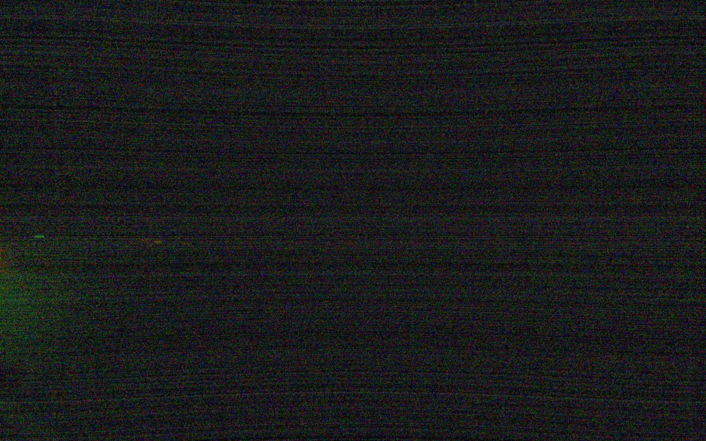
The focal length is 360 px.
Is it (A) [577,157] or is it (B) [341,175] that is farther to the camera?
(B) [341,175]

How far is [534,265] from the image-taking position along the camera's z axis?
11175mm

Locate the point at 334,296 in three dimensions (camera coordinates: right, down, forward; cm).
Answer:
(-42, 148, 796)

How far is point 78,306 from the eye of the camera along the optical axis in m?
7.05

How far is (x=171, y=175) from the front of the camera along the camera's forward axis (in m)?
29.2

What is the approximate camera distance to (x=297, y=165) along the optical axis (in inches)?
930

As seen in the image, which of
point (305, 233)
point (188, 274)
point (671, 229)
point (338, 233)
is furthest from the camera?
point (305, 233)

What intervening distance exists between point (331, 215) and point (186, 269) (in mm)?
8249

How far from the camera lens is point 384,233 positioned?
56.4ft

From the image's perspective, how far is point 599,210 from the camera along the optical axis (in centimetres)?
1282

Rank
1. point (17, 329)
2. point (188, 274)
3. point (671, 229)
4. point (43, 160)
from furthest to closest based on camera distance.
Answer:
point (43, 160) → point (671, 229) → point (188, 274) → point (17, 329)

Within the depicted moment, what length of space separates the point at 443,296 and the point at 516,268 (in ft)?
20.2

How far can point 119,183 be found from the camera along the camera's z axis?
3122cm

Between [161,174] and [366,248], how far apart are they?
2305cm

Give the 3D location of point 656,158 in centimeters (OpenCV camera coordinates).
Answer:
(1072, -233, 1278)

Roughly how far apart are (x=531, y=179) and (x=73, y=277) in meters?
16.9

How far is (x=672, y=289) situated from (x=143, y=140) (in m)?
40.5

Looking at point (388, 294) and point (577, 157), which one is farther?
point (577, 157)

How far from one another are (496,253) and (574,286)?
4.75 metres

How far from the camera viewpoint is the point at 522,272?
12035mm

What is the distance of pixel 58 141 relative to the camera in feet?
146

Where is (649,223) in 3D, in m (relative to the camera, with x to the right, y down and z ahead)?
(10.42, -0.14, 12.71)
